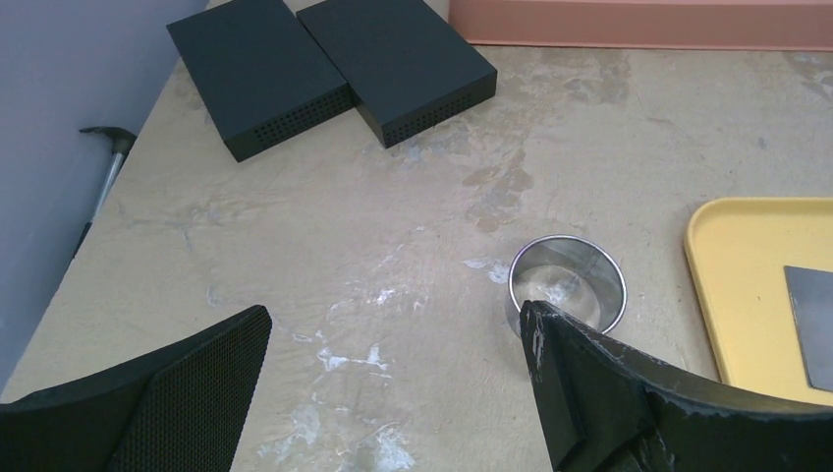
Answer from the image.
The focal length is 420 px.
What lateral offset separates the yellow tray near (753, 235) from the gripper's fingertips?
(a) 21.6 centimetres left
(b) 21.6 centimetres right
b
how far forward must the claw go to be level with the yellow tray
(a) 6.2 centimetres
(b) 4.0 centimetres
(c) 9.5 centimetres
(d) 2.6 centimetres
c
